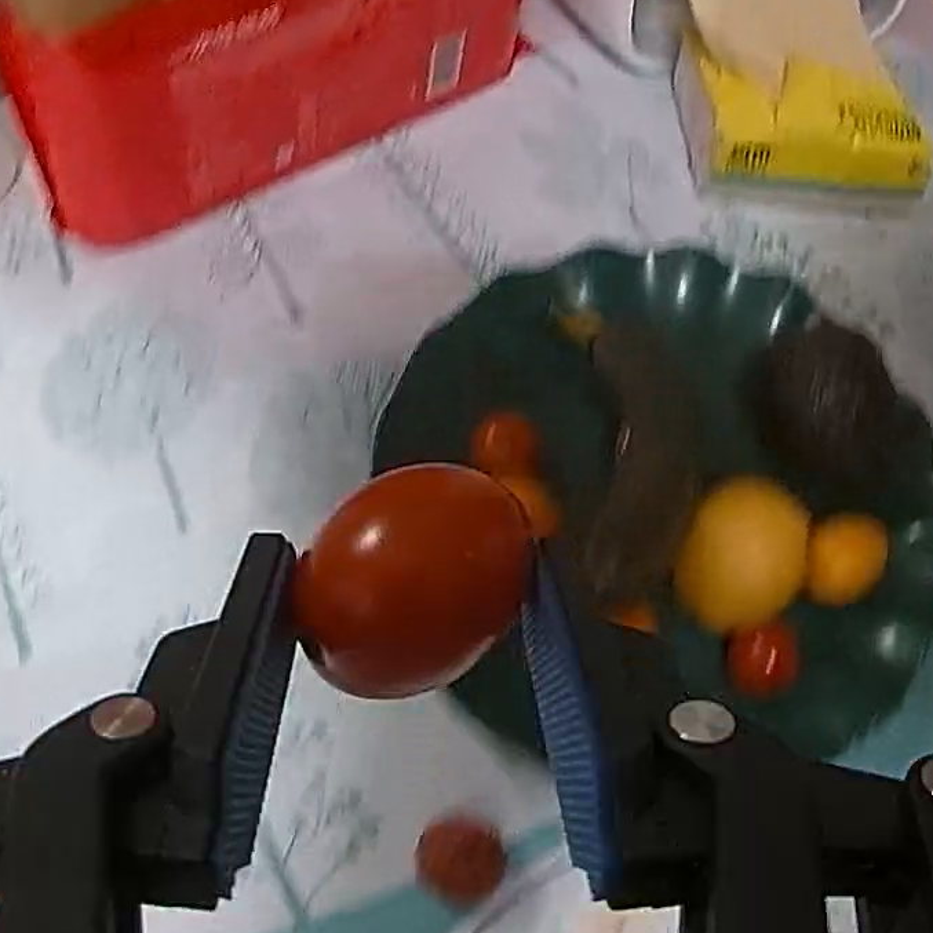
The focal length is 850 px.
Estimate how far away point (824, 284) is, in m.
0.39
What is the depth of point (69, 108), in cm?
32.3
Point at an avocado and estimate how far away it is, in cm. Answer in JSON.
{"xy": [838, 396], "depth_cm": 28.8}
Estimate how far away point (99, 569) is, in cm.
31.8
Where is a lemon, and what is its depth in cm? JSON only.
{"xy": [744, 551], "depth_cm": 26.4}
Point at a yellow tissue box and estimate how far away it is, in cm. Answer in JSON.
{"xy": [804, 104], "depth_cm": 38.4}
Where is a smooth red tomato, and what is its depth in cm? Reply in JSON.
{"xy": [414, 579], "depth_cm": 10.4}
